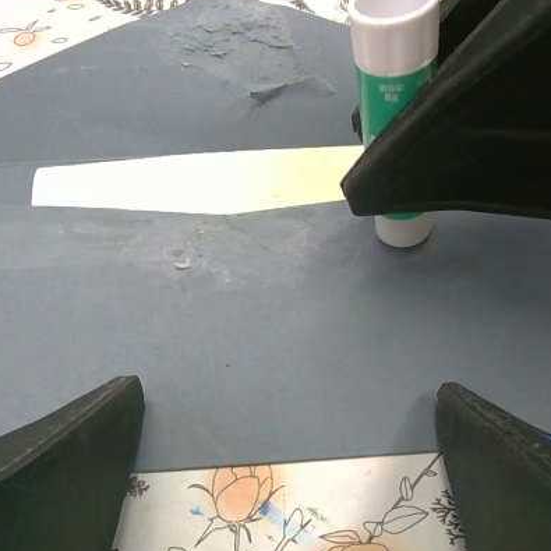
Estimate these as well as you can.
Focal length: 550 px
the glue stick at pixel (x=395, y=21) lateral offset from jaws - 2 centimetres to the right
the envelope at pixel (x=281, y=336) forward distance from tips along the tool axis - 2 centimetres
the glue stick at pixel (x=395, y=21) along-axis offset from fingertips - 4 centimetres
